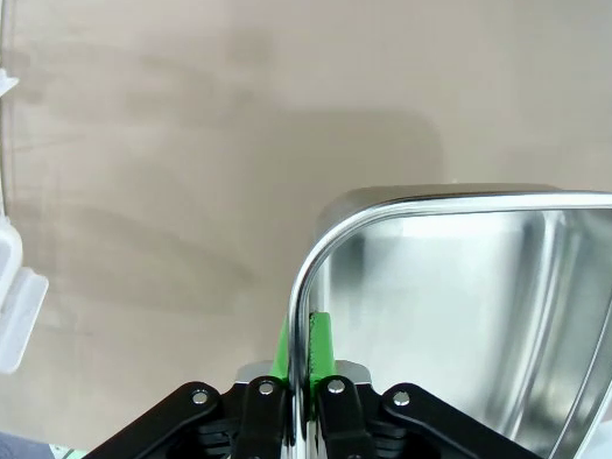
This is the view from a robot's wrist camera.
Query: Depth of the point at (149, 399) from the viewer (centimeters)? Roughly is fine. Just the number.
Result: 32
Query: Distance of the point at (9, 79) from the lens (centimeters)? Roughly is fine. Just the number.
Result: 18
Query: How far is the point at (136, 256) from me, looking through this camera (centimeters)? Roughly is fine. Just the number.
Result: 28
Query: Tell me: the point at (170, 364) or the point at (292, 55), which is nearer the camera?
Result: point at (292, 55)
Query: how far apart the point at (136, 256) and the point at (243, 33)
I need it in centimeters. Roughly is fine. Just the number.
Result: 17
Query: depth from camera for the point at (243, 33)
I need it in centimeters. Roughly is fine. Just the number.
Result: 24
